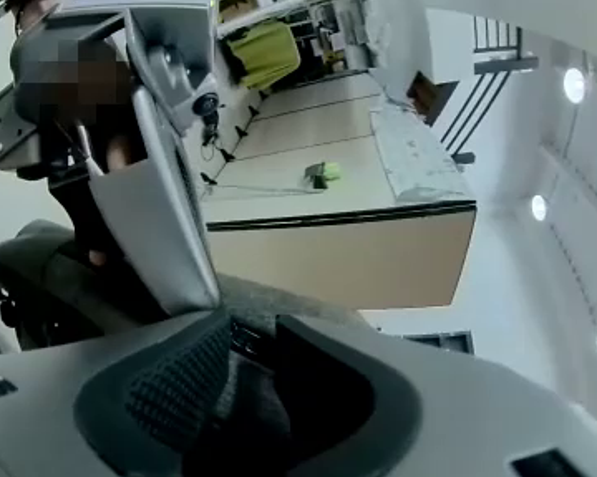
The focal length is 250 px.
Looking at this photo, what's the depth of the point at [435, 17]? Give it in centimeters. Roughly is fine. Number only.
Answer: 214
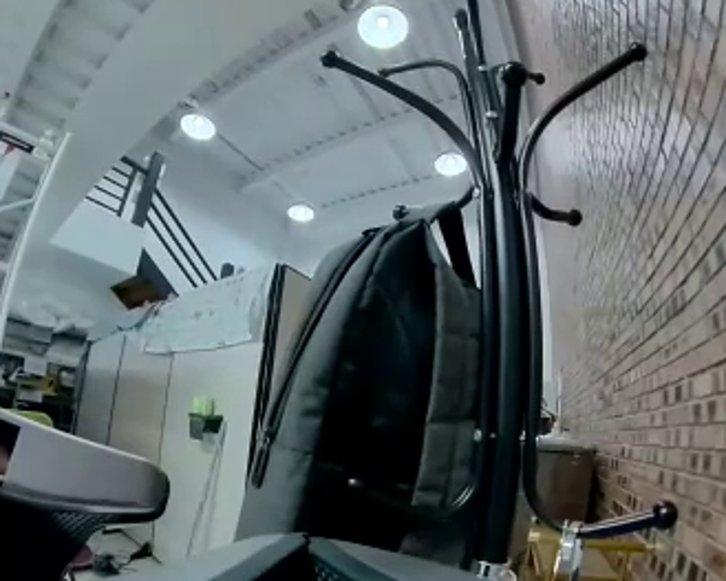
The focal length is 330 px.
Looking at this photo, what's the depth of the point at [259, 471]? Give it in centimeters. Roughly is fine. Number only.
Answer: 21
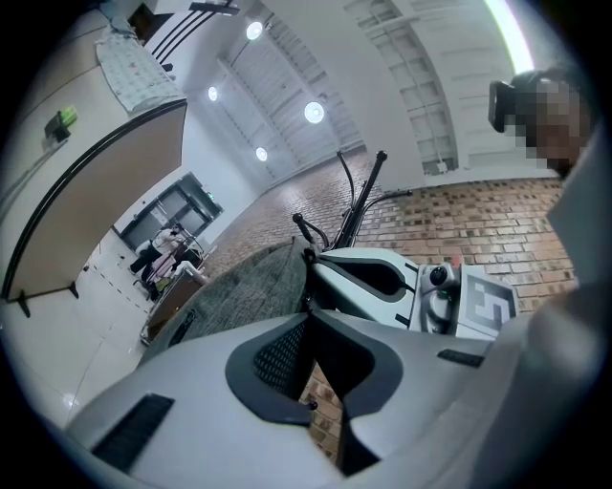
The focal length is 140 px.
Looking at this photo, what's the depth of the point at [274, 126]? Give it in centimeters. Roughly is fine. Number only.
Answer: 381
